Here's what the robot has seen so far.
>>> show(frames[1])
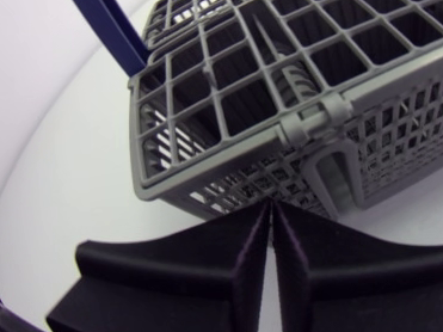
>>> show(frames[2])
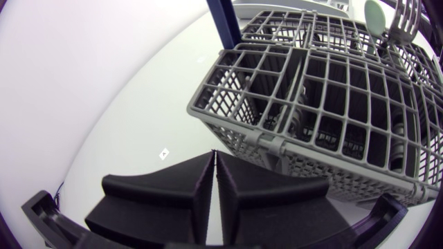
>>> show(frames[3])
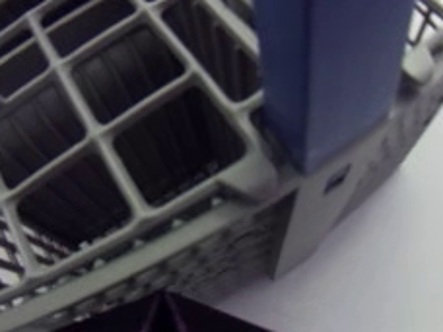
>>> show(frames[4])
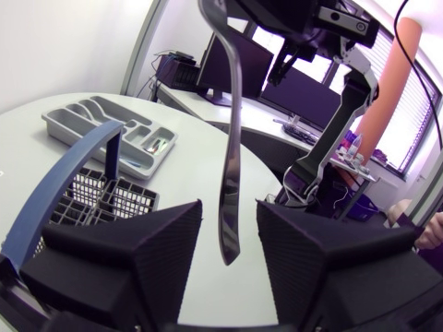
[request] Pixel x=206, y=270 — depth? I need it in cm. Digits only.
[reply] 33.7
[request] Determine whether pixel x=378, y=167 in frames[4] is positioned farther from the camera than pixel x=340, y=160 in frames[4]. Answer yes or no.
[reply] Yes.
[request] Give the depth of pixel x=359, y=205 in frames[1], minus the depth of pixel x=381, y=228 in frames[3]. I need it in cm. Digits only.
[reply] -3.2
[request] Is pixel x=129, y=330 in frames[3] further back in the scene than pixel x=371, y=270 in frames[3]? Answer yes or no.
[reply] No.
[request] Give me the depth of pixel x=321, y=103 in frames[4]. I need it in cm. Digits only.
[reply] 174.8
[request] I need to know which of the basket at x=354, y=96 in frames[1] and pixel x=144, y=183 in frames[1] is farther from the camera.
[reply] pixel x=144, y=183 in frames[1]
